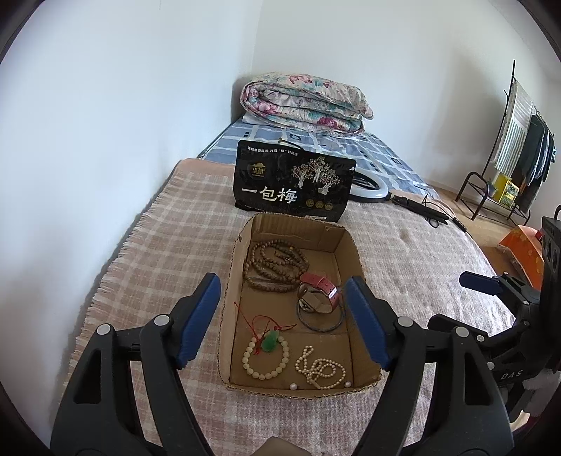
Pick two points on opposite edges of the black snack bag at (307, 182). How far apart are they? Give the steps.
Physical span: about 23.7 cm
Endpoints: (234, 173), (350, 188)
Span in pixels = sqrt((350 - 234)^2 + (188 - 173)^2) = 117 px
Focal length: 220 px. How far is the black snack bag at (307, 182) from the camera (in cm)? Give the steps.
Distance = focal length * physical span / span in pixels = 220 * 23.7 / 117 = 44.6 cm
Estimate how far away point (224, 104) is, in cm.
89.6
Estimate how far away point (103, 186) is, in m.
0.263
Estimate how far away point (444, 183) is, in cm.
182.2
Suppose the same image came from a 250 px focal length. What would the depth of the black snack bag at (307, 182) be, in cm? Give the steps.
Distance = focal length * physical span / span in pixels = 250 * 23.7 / 117 = 50.6 cm
